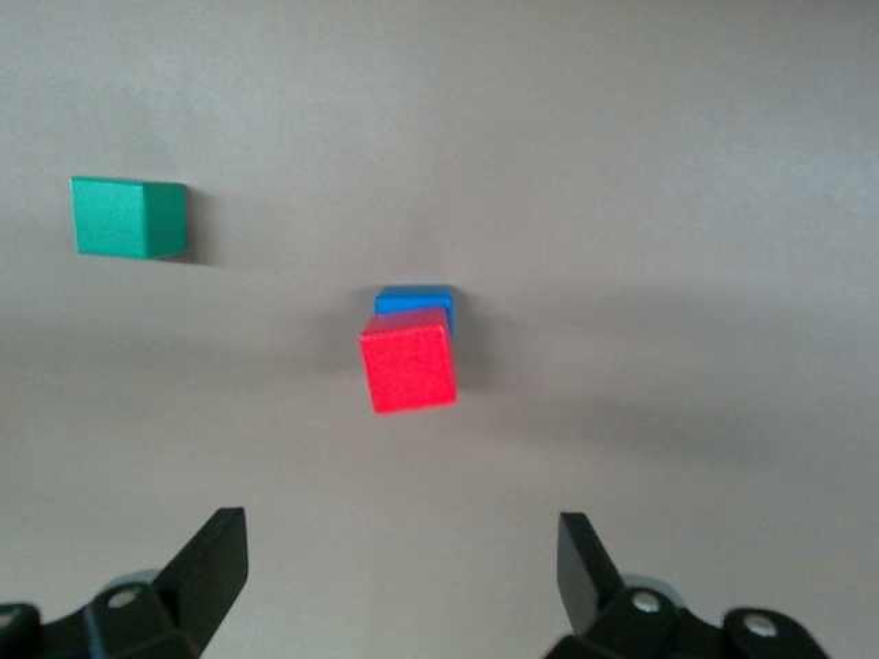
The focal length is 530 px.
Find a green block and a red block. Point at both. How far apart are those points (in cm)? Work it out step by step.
Green block: at (124, 218), depth: about 33.6 cm
Red block: at (404, 343), depth: about 30.3 cm
Gap in the image plane: about 19.8 cm
Depth gap = 33.6 - 30.3 = 3.3 cm
Total distance = sqrt(gap in the image plane^2 + depth gap^2) = sqrt(19.8^2 + 3.3^2) = 20.1 cm
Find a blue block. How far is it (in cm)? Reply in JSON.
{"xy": [398, 298], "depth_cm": 34.5}
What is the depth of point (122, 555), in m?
0.463
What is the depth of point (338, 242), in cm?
38.4
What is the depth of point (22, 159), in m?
0.380
